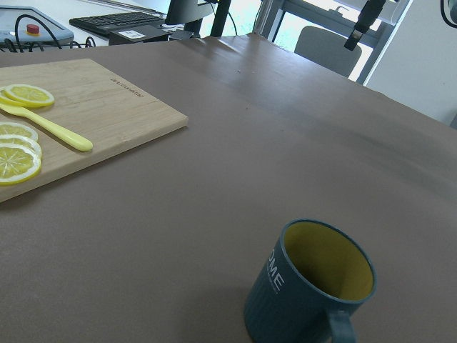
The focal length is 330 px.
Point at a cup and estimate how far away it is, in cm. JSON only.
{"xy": [316, 278], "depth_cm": 31.3}
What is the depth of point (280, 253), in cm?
25.2
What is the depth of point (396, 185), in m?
0.651
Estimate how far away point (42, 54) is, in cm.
60.1
